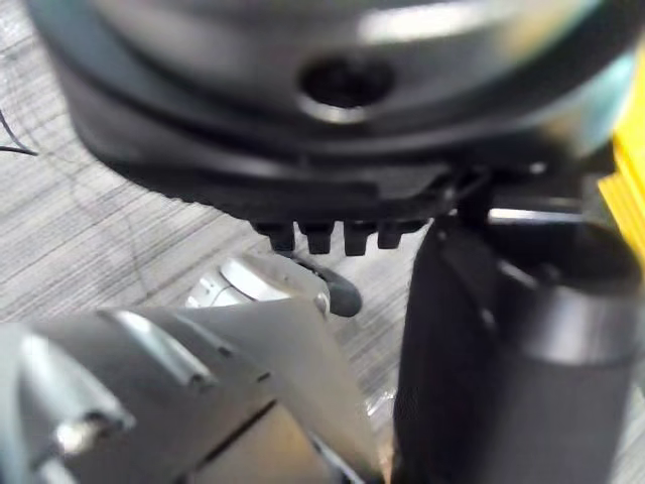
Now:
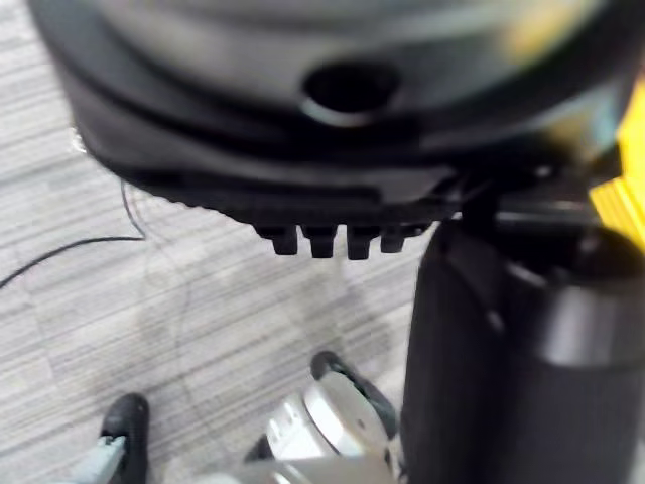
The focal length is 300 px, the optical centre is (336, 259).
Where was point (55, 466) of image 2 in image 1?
hidden
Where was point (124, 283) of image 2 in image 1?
[42, 223]
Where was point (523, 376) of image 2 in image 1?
on the gripper
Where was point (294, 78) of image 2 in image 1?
moved
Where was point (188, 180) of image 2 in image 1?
on the gripper
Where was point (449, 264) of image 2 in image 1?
on the gripper
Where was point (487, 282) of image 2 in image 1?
on the gripper
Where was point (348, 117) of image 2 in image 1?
moved
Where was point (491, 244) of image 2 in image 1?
on the gripper
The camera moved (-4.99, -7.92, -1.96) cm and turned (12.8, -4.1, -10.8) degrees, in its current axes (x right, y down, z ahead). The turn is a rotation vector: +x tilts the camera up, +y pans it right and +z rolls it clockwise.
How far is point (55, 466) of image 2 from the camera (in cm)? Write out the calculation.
Match in image 1: hidden, so can't triangulate
Depth ≈ 53.0 cm
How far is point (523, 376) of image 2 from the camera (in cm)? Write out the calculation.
Match in image 1: it moves with the camera, so can't triangulate
Depth ≈ 4.5 cm
